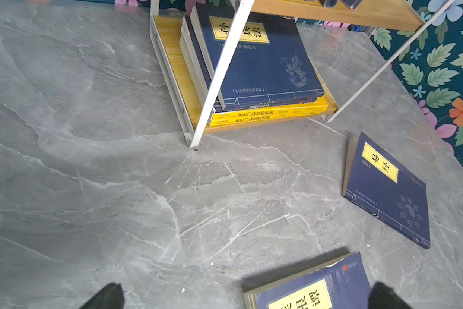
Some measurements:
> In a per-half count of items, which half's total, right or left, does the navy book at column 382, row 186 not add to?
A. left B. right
A. left
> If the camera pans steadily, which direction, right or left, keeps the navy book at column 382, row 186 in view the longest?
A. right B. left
A. right
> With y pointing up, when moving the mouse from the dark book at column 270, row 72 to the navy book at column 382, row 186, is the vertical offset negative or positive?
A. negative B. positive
A. negative
